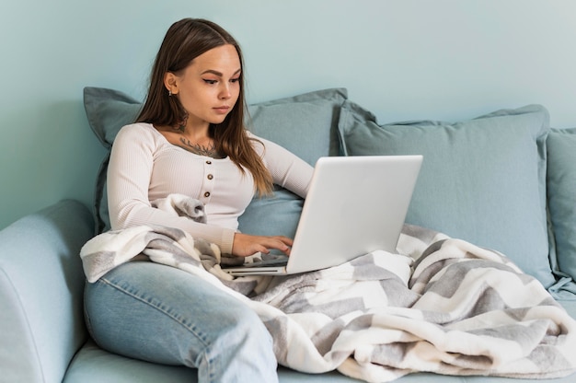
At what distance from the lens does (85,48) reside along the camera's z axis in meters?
2.16

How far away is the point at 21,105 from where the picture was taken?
2.16 m

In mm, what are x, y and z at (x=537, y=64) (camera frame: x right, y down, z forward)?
(712, -360, 2215)

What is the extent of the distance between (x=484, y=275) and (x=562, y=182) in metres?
0.55

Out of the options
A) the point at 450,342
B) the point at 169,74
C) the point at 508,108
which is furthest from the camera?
the point at 508,108

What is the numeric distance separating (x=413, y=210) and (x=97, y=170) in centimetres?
88

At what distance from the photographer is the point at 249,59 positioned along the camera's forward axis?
220 cm

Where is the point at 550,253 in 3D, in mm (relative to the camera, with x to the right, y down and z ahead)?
(684, 162, 2023)

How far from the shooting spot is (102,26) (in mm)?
2154

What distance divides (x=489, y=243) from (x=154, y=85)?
92 centimetres

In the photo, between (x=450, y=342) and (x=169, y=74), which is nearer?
(x=450, y=342)

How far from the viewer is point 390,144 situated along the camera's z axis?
201cm

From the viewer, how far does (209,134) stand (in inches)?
78.0

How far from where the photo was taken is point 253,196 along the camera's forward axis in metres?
1.97

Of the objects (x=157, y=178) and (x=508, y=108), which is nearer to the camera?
(x=157, y=178)

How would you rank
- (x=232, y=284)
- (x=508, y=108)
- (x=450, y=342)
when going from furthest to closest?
(x=508, y=108) > (x=232, y=284) > (x=450, y=342)

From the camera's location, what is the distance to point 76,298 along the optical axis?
5.20 ft

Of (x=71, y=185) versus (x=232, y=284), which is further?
(x=71, y=185)

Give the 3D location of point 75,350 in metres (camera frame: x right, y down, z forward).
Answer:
(-0.41, 0.31, 1.52)

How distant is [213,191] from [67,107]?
59cm

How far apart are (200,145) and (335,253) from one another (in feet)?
1.73

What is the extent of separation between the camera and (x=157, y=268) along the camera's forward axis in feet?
4.84

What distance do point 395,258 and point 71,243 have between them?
0.73 metres
